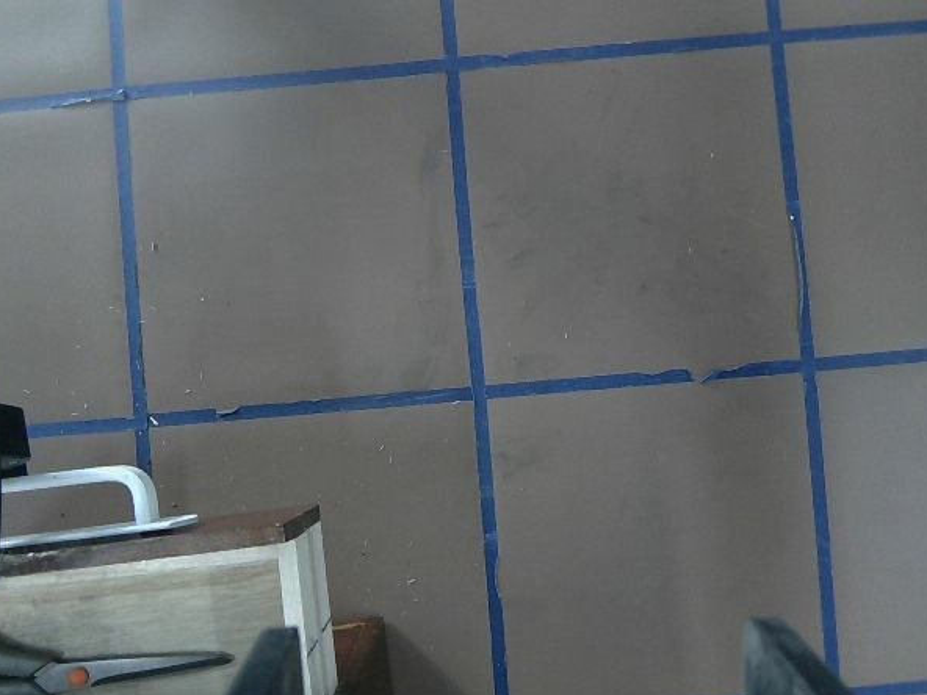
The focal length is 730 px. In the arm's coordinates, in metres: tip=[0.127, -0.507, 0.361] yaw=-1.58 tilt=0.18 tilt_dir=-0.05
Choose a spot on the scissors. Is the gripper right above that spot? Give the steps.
Scissors: at (7, 673)
Where the gripper would land: (483, 497)
Error right in the image ≈ -0.246 m
Error up in the image ≈ -0.071 m
Image right, in the arm's axes = (cos(yaw), sin(yaw)) = (cos(-1.58), sin(-1.58)) = (-0.009, -1.000)
Image up, in the arm's axes = (-sin(yaw), cos(yaw)) = (1.000, -0.009)
Move = error right × image right + error up × image up = -0.246 × (-0.009, -1.000) + (-0.071) × (1.000, -0.009) = (-0.069, 0.247) m
Goal = tip + move = (0.127, -0.507) + (-0.069, 0.247) = (0.058, -0.260) m
Length of the move = √((-0.069)² + 0.247²) = 0.256 m
Lined up (within 0.02 m)? 0.256 ≥ 0.02, so no
